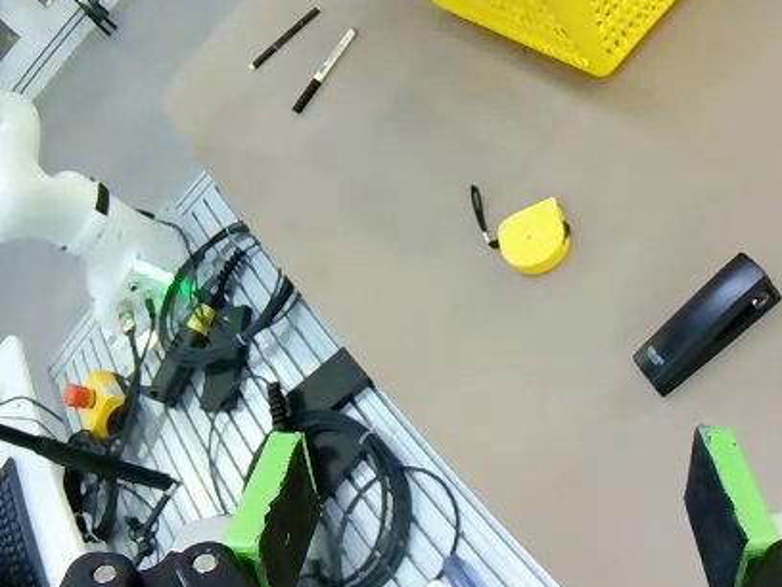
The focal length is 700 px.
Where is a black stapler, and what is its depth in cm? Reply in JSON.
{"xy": [740, 292], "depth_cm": 46.5}
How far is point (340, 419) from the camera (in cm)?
76.8
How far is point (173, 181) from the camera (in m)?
2.44
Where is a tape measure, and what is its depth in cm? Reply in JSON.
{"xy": [531, 238], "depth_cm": 59.2}
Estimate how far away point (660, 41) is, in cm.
66.6
